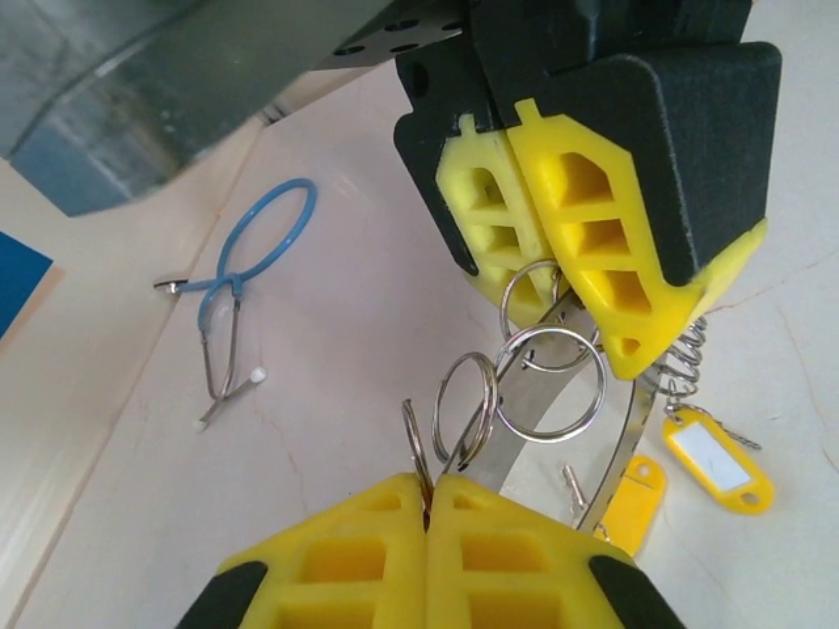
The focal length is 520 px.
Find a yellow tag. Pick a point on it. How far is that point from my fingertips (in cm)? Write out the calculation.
Where the fingertips would meet: at (429, 505), depth ≈ 9.4 cm
Yellow tag: at (700, 444), depth ≈ 22.0 cm
Forward = object depth - fingertip depth = 22.0 - 9.4 = 12.6 cm
Right of the fingertips ≈ 11.9 cm
Down from the fingertips ≈ 2.2 cm
Distance = √(forward² + right² + down²) = √(12.6² + 11.9² + 2.2²) = 17.5 cm
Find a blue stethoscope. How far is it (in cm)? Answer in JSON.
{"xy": [226, 278], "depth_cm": 56.7}
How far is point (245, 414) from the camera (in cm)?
43.3
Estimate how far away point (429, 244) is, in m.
0.410
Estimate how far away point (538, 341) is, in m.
0.104
